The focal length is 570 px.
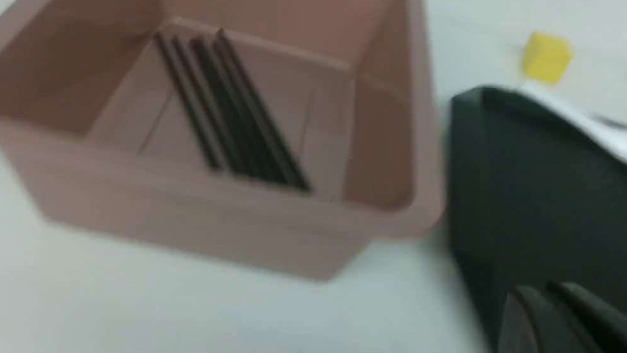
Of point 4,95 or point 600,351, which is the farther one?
point 4,95

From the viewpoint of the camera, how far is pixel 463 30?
619 mm

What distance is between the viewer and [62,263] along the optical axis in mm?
291

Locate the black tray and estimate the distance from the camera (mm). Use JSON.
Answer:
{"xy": [577, 217], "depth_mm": 421}

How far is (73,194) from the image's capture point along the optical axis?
26.8cm

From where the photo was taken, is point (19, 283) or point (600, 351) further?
point (19, 283)

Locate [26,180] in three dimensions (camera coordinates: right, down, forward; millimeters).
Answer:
(-132, 2, 265)

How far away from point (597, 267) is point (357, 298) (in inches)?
7.08

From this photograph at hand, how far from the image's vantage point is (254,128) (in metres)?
0.405

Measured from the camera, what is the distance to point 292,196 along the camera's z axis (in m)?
0.239

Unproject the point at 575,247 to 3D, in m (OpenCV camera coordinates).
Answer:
(0.182, 0.049, 0.396)

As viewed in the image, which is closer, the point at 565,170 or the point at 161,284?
the point at 161,284

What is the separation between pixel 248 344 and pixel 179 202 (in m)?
0.081

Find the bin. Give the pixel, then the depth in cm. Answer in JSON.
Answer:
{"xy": [216, 229], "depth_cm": 27.4}

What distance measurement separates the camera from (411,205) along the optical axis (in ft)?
0.842

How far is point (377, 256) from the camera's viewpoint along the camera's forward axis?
347 mm

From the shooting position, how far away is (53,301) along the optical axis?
27.5 centimetres

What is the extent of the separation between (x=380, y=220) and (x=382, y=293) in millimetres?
97

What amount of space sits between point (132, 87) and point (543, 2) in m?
0.445
